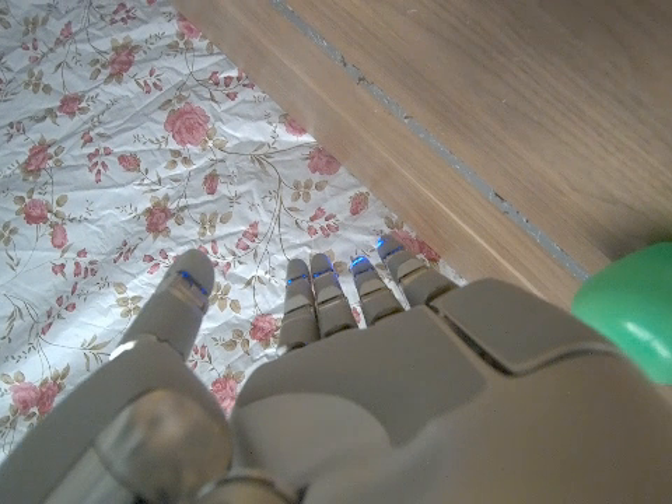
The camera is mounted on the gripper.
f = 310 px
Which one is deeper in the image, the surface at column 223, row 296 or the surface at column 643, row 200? The surface at column 223, row 296.
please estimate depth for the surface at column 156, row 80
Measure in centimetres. 61.4cm.
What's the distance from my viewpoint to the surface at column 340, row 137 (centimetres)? 48.2cm.
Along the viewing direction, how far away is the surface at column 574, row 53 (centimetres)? 16.0cm.
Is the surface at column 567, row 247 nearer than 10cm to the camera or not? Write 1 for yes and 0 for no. 0
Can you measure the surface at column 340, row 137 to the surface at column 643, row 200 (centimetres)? 36.5cm.
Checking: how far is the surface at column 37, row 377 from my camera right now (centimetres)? 55.0cm.
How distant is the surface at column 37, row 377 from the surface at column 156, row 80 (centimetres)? 55.4cm.
